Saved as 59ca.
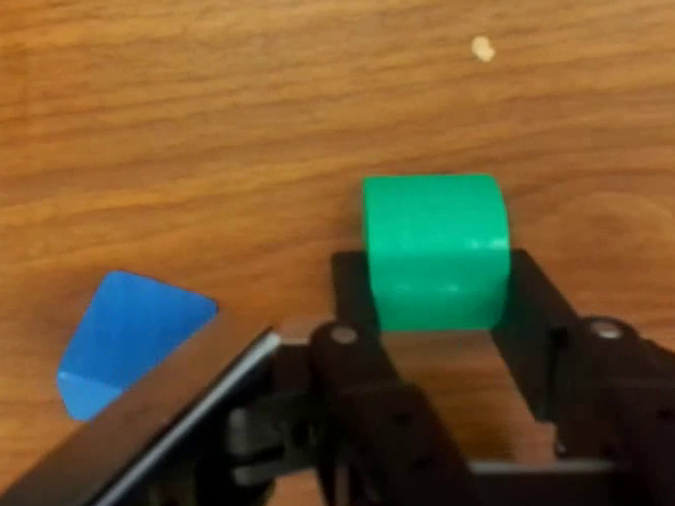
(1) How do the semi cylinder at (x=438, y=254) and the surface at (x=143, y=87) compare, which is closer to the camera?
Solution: The semi cylinder at (x=438, y=254).
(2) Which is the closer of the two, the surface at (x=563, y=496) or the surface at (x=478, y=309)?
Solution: The surface at (x=563, y=496).
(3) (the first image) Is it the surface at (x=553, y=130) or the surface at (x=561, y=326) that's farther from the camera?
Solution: The surface at (x=553, y=130).
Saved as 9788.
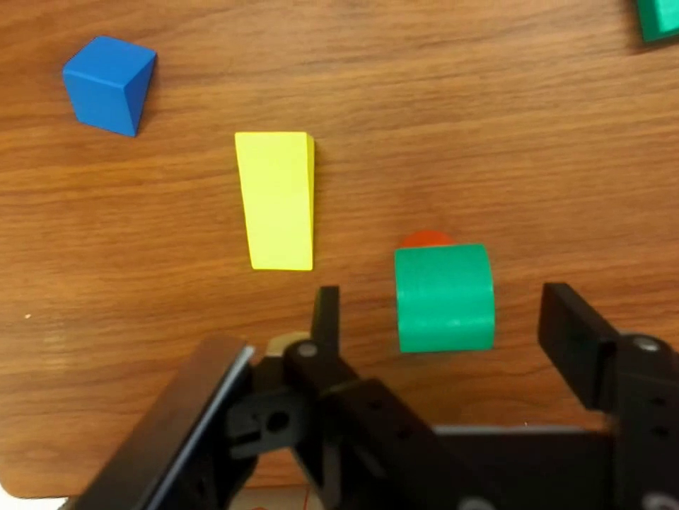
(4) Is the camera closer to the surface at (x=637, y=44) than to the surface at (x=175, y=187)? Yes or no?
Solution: Yes.
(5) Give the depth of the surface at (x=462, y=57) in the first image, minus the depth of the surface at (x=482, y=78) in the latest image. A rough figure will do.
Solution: -0.06 meters.
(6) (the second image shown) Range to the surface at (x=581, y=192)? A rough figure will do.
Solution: 0.23 meters.
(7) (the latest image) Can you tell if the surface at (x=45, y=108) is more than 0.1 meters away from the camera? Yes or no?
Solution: Yes.
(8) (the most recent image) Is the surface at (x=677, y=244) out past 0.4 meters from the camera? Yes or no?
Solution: No.
